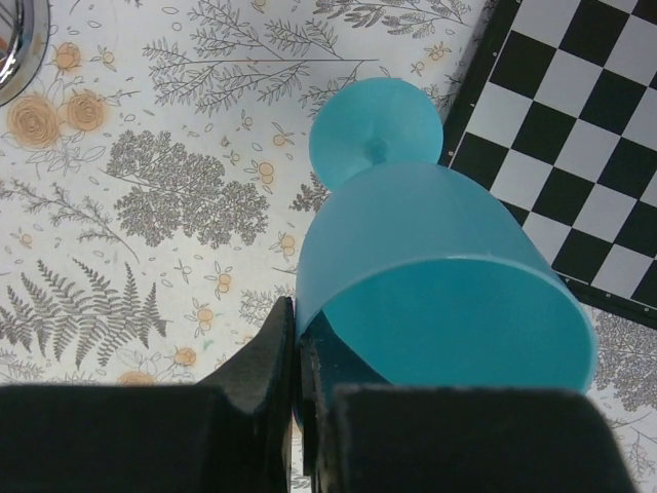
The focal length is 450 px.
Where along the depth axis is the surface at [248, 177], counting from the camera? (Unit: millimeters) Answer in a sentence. The range from the camera to the surface at [248, 177] is 342 mm.
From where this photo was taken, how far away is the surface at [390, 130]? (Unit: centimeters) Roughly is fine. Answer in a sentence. Relative to the camera, the surface at [390, 130] sits at a depth of 24 cm.
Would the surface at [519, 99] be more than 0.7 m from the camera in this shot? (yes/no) No
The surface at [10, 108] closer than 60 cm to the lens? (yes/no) Yes
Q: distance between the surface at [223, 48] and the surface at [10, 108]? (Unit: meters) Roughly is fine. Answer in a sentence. Measured point to point, the surface at [223, 48] and the surface at [10, 108] are 0.17 m apart.
